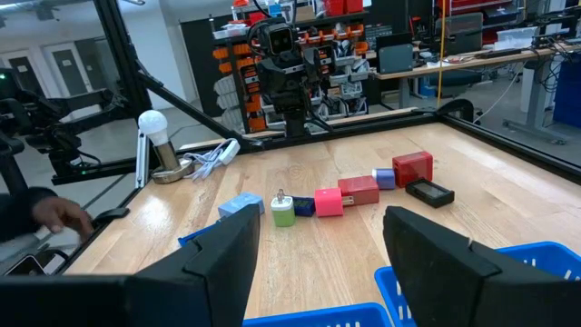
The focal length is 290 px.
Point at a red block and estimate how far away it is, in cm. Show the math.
Location: (412, 164)
Edges: (395, 172), (432, 165)
Size in pixels = √((432 - 395)² + (172 - 165)²) = 38 px
Real size ≈ 5.7 cm
Distance = focal length × real size / size in pixels = 290 × 5.7 / 38 = 43.5 cm
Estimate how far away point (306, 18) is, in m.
2.20
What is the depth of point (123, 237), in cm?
46.0
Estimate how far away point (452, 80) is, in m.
2.94
